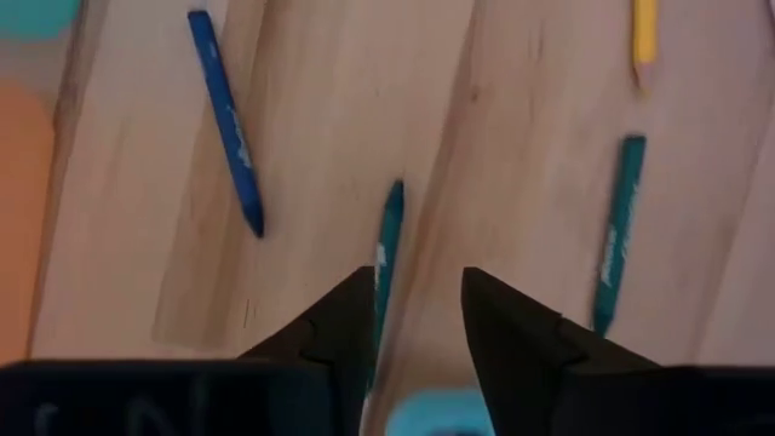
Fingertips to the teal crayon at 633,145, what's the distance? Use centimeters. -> 12.0
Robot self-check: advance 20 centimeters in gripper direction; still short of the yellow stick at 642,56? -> no
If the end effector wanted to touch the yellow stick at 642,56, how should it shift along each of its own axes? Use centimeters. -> right: 9.5; up: 6.5; forward: 8.0
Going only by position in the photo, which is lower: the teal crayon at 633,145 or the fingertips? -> the fingertips
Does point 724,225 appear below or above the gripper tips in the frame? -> above
